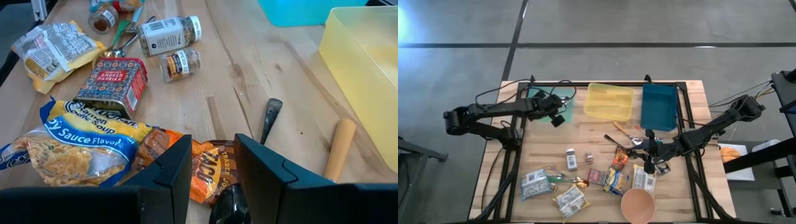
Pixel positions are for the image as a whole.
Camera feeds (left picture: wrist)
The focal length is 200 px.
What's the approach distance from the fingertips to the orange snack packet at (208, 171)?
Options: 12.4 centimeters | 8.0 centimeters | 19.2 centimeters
8.0 centimeters
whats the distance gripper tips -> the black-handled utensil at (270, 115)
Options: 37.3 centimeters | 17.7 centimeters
17.7 centimeters
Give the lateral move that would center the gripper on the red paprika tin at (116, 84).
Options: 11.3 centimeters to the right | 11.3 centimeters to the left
11.3 centimeters to the left
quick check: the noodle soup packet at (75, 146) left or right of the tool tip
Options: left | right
left
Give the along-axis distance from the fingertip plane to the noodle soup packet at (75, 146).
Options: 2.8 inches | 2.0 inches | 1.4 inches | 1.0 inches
2.8 inches
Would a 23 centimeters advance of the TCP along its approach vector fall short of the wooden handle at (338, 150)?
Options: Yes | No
No
